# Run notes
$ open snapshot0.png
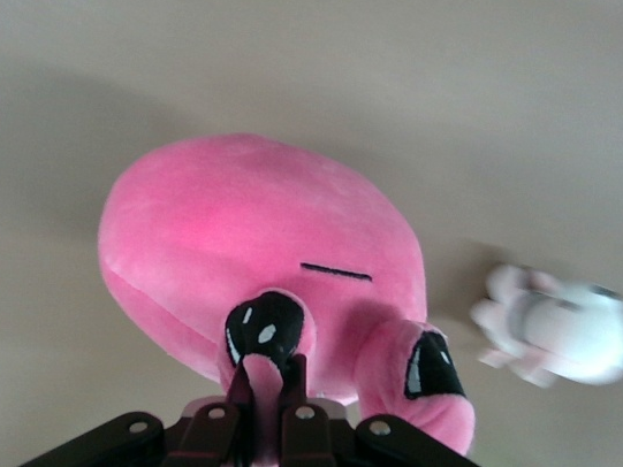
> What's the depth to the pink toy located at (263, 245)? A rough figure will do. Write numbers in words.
One hundred eighty-six millimetres.
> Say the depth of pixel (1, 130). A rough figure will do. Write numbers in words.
Three hundred ninety-five millimetres.
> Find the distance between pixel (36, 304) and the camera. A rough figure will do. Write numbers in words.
Four hundred sixty-nine millimetres.
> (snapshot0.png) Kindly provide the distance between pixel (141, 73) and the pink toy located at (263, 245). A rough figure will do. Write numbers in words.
Three hundred millimetres.
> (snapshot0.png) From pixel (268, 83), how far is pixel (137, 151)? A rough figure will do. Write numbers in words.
One hundred forty-five millimetres.
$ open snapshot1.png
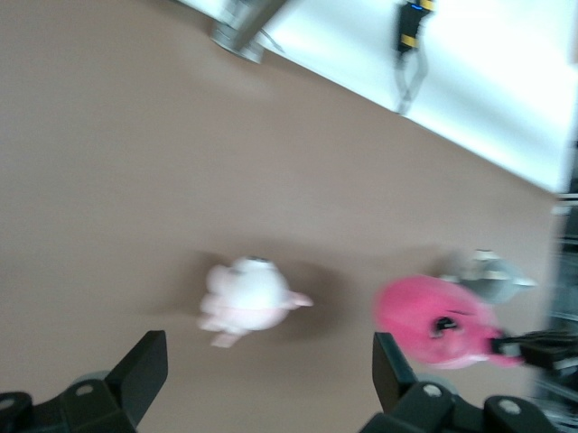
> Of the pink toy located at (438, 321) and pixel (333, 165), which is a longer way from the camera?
Pixel (333, 165).
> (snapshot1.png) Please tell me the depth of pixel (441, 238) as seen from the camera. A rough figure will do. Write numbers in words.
Eight hundred ninety-four millimetres.
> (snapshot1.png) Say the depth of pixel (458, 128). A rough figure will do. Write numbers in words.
Eight hundred ninety-two millimetres.
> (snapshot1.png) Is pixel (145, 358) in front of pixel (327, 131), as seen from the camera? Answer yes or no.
Yes.
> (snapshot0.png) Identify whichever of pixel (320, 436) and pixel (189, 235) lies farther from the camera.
Pixel (189, 235).
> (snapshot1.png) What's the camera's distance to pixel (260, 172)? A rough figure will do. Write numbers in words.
Six hundred seventy-two millimetres.
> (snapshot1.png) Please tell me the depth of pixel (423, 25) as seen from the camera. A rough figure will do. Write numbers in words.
Seven hundred fifty-six millimetres.
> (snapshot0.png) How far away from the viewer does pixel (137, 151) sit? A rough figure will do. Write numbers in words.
Four hundred thirty-one millimetres.
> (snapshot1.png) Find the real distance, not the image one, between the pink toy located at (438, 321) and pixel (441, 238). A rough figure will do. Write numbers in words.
Four hundred twenty-one millimetres.
